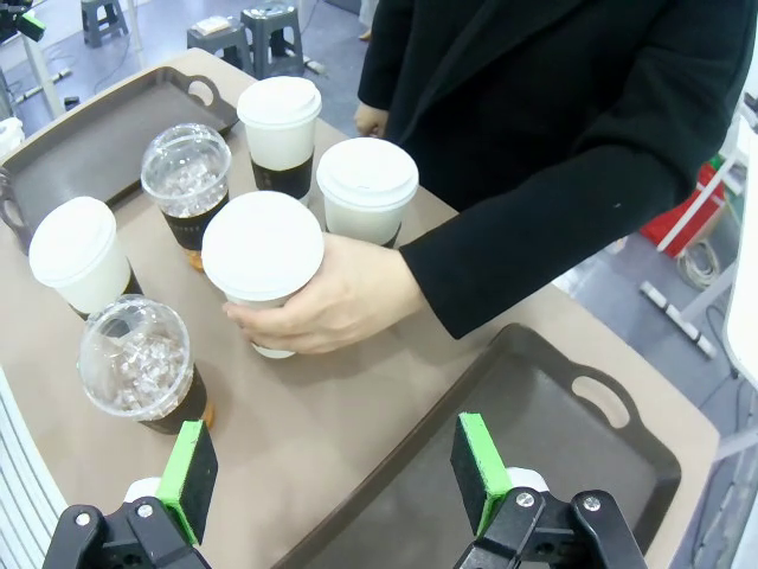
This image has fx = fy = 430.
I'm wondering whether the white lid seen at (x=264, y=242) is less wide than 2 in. No
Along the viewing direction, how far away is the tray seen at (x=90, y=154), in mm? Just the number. 563
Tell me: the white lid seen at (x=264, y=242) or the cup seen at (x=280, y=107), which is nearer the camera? white lid
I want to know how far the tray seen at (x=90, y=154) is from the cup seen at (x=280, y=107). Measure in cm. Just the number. 40.9
